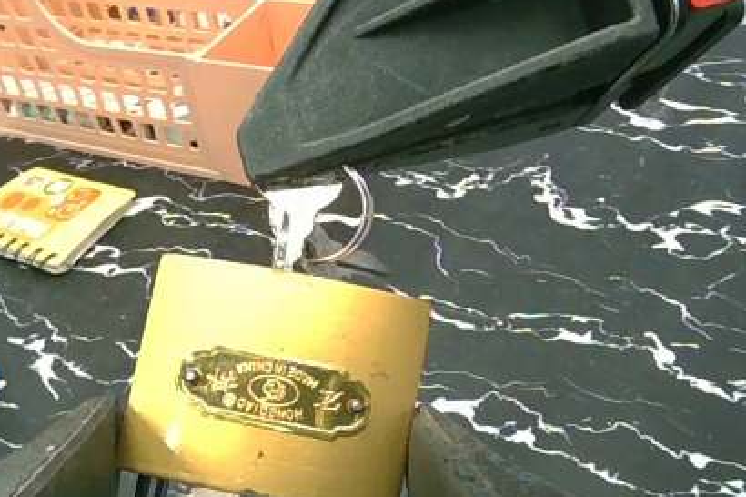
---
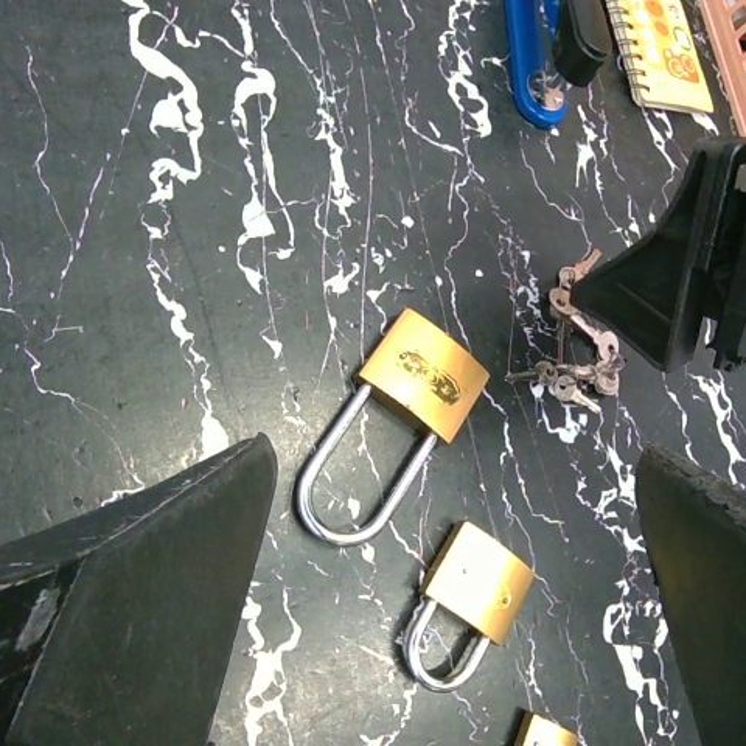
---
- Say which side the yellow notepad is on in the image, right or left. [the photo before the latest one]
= left
